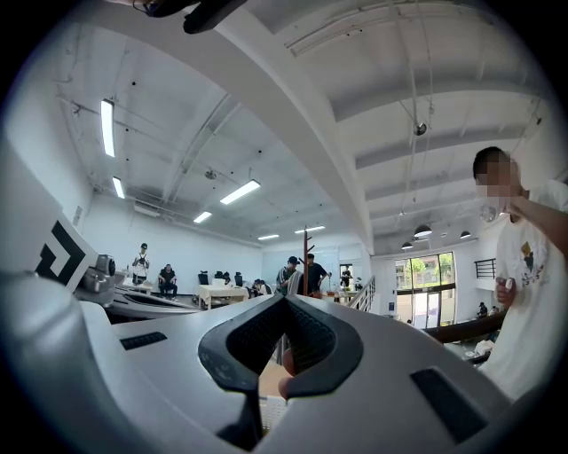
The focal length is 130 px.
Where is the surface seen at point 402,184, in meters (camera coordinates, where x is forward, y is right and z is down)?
(2.973, 3.374, -1.196)

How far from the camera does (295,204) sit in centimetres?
454.5

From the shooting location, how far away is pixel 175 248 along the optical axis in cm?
405.7

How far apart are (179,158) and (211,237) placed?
3611 millimetres

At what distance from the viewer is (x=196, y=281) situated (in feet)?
14.199

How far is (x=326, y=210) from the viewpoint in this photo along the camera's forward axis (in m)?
4.618

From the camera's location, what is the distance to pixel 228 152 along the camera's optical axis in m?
2.360

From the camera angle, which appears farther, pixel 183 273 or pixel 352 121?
pixel 183 273

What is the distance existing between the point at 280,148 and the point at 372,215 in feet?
13.095

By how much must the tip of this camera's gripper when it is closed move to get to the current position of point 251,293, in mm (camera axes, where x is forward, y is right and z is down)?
(4943, -1339, 2680)

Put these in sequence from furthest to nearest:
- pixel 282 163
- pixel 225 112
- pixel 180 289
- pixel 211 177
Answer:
pixel 180 289, pixel 282 163, pixel 211 177, pixel 225 112

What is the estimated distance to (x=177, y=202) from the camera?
162.82 inches

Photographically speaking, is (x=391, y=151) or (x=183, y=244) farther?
(x=183, y=244)

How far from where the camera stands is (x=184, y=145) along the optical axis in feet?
6.325

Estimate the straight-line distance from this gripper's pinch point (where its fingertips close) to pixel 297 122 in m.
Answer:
0.839

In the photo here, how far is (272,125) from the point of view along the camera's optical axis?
657 mm

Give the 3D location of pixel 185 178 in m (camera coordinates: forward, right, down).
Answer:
(2.739, -2.456, -1.189)

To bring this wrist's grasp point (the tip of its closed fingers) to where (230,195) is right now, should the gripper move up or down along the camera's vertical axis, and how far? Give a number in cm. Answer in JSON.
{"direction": "up", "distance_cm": 66.9}

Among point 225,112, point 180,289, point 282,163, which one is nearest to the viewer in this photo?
point 225,112

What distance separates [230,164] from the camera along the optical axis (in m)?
2.693

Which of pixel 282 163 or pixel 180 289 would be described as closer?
pixel 282 163

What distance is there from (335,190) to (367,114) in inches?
66.14

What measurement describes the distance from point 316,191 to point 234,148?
8.143 ft

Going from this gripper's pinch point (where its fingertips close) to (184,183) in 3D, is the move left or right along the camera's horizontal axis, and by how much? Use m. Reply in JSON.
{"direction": "left", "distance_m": 2.855}

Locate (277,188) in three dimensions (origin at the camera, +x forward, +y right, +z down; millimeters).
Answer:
(3647, -198, -1075)

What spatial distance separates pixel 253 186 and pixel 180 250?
164.40 inches

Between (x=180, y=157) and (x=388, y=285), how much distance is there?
25.985 ft
